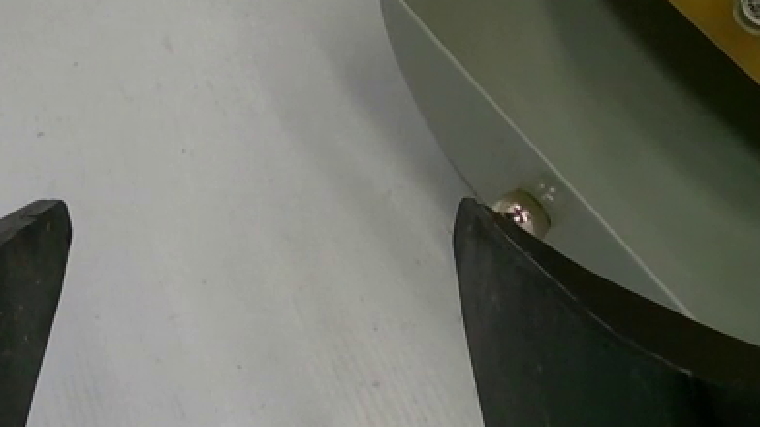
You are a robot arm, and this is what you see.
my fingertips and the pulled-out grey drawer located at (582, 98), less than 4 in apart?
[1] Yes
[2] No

2

